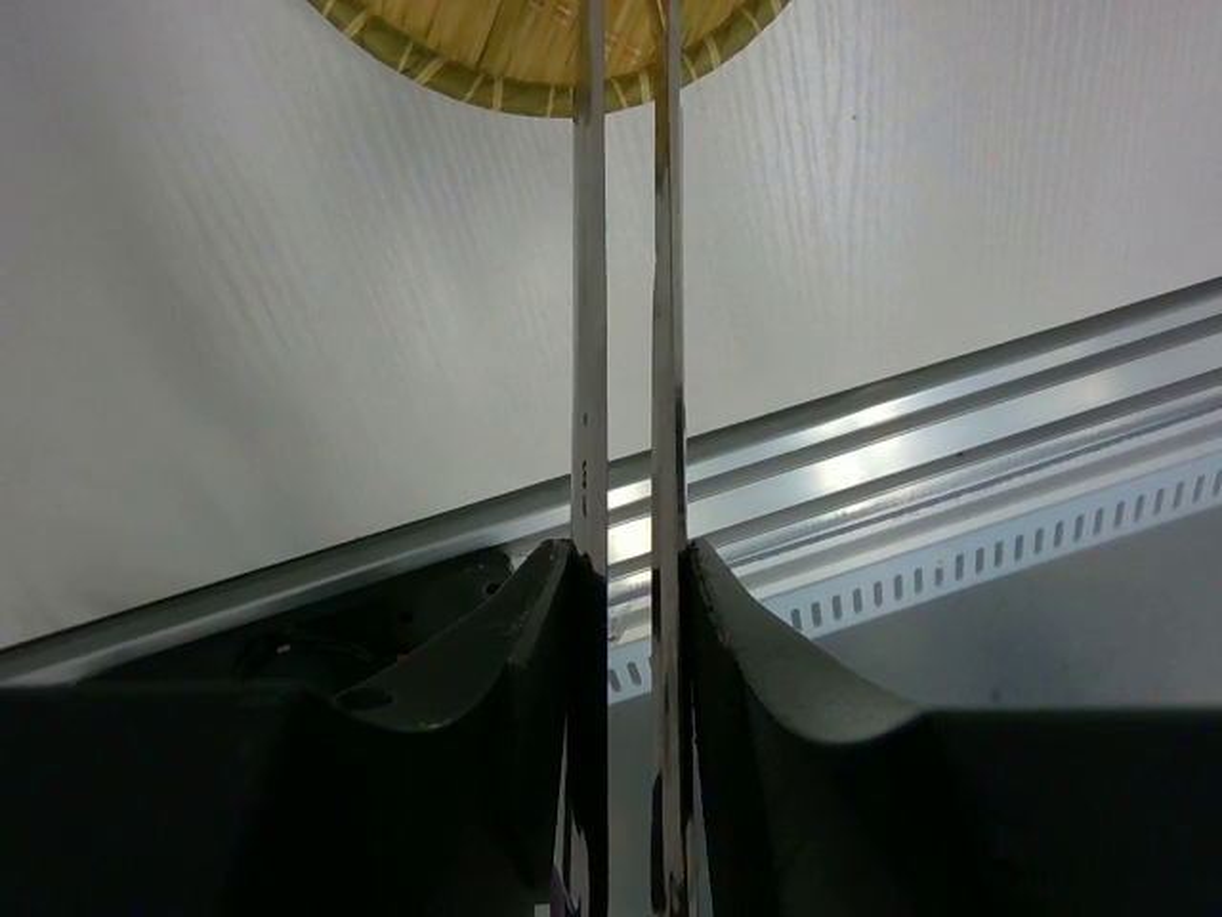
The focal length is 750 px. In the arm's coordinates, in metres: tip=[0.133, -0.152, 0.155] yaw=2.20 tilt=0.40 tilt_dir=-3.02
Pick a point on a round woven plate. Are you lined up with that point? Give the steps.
Round woven plate: pixel (503, 56)
Where the gripper would land: (549, 317)
Gap right in the picture ≈ -0.011 m
Gap up in the picture ≈ 0.086 m
Picture right, in the arm's axes = (cos(yaw), sin(yaw)) = (cos(2.20), sin(2.20)) = (-0.589, 0.808)
Picture up, in the arm's axes = (-sin(yaw), cos(yaw)) = (-0.808, -0.589)
Move = gap right × picture right + gap up × picture up = -0.011 × (-0.589, 0.808) + 0.086 × (-0.808, -0.589) = (-0.063, -0.060) m
Target = tip + move = (0.133, -0.152) + (-0.063, -0.060) = (0.070, -0.212) m
Length of the move = √((-0.063)² + (-0.060)²) = 0.087 m
Lined up (within 0.02 m)? 0.087 ≥ 0.02, so no
